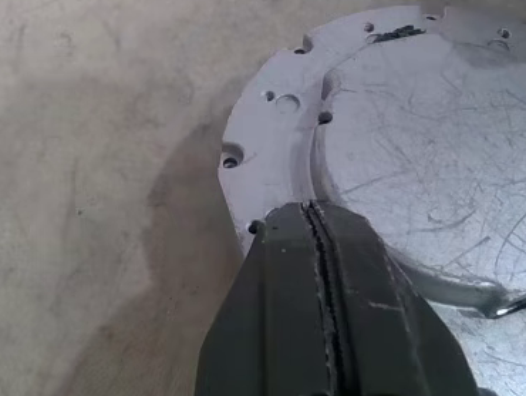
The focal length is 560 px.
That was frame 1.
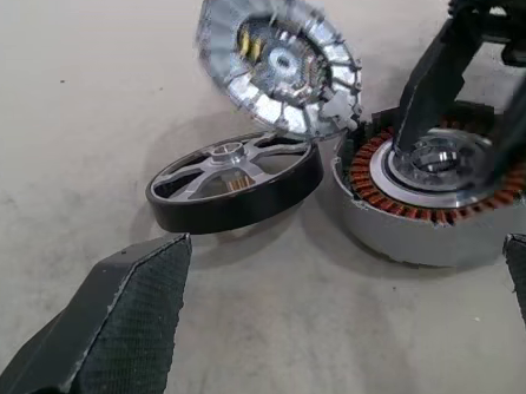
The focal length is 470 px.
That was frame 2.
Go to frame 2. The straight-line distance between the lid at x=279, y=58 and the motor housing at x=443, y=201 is 10.2 cm.
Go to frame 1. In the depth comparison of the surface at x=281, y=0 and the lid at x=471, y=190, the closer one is the lid at x=471, y=190.
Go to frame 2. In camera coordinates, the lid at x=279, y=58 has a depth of 22.3 cm.
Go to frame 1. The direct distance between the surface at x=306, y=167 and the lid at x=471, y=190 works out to 3.1 cm.
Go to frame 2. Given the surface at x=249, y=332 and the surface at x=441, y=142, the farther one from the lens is the surface at x=441, y=142.
